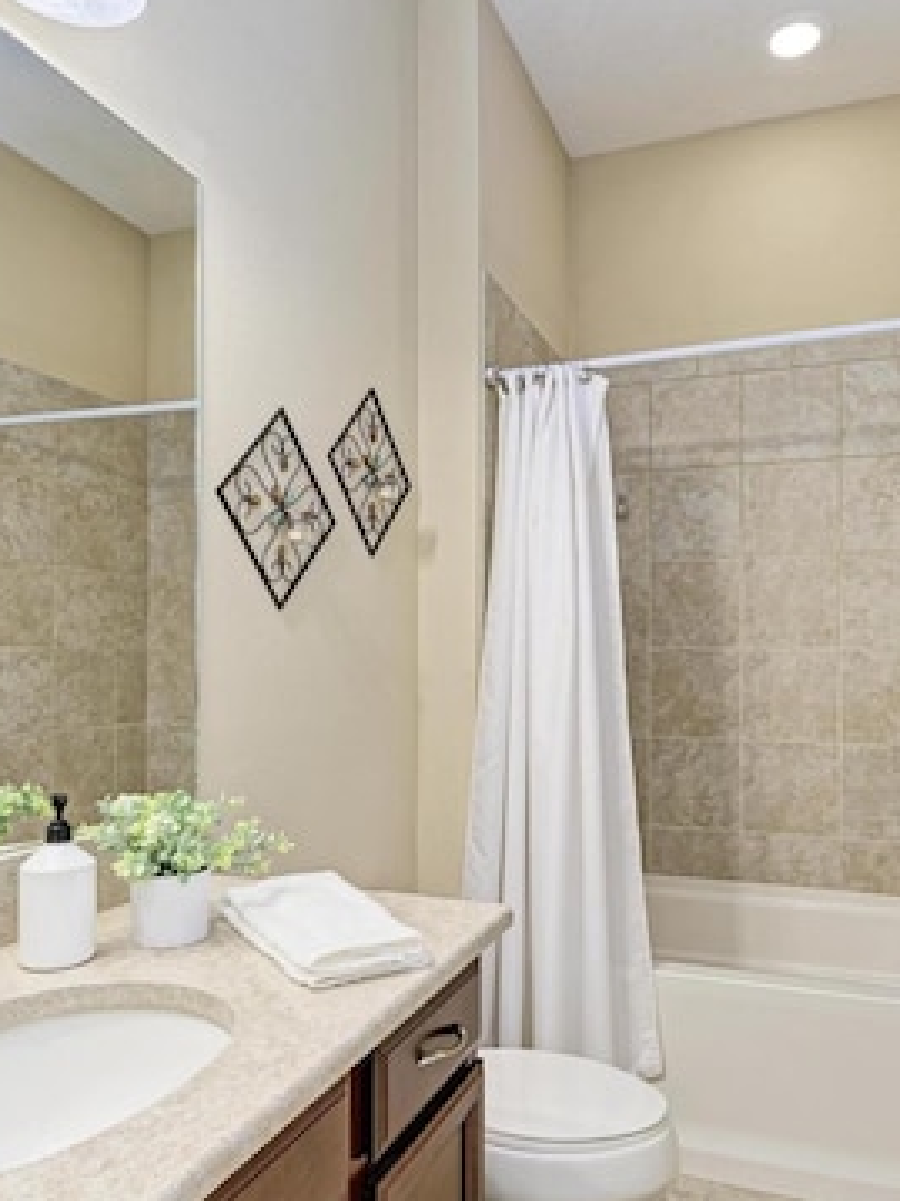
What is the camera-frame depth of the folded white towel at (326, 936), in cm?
118.3
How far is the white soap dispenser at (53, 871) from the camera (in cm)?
111.2
